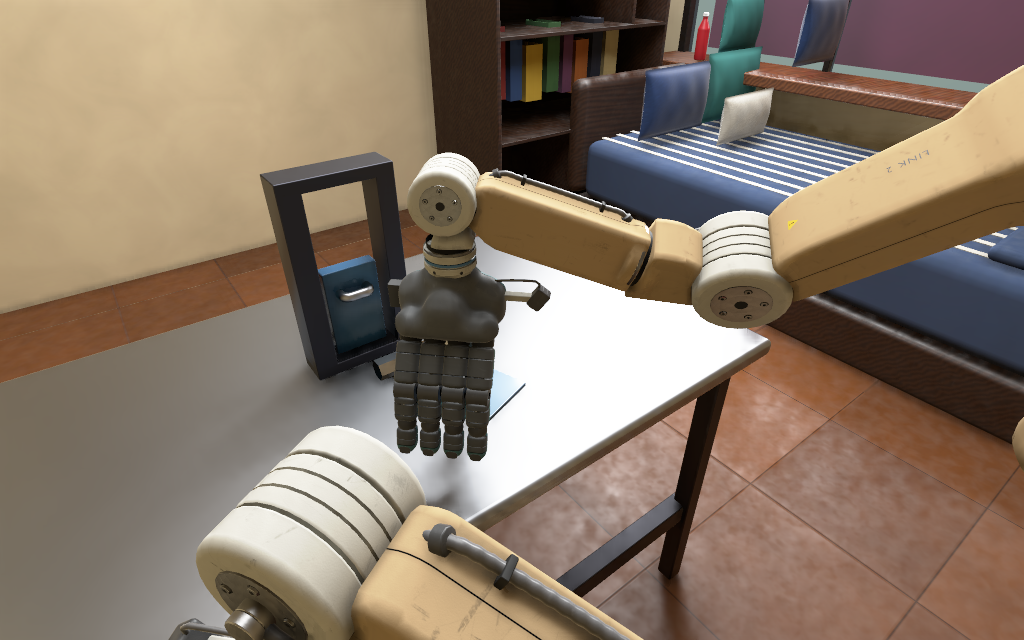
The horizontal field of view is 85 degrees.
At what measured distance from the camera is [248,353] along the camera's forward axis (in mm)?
986

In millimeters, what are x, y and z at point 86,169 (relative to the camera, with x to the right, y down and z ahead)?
(-1814, -642, 2406)

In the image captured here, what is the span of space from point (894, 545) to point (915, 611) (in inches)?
7.23

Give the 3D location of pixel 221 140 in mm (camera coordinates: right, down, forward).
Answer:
(-1373, -848, 2667)

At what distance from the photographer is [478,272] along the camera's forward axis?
64.6cm

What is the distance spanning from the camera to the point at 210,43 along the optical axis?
247.6 centimetres

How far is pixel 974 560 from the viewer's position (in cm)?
144.2

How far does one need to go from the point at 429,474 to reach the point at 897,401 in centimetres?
187.6

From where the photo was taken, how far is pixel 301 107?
2.817 meters

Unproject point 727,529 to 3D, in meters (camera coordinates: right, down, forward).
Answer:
(0.581, 0.565, 1.522)

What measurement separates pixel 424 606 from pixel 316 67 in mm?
3044

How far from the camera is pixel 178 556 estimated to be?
655mm

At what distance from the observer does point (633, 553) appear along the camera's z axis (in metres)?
1.195

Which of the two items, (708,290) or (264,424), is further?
(264,424)

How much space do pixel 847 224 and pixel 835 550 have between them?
130.6 centimetres

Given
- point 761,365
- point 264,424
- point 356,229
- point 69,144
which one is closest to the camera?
point 264,424

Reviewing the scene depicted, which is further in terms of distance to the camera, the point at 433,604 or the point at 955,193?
the point at 955,193

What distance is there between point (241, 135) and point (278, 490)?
2920 millimetres

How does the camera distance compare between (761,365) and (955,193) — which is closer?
(955,193)

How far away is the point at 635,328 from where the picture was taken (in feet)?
3.437

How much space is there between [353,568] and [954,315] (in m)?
2.166

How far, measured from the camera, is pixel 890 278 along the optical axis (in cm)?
191.9

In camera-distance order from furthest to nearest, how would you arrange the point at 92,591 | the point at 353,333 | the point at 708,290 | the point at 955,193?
the point at 353,333, the point at 92,591, the point at 708,290, the point at 955,193
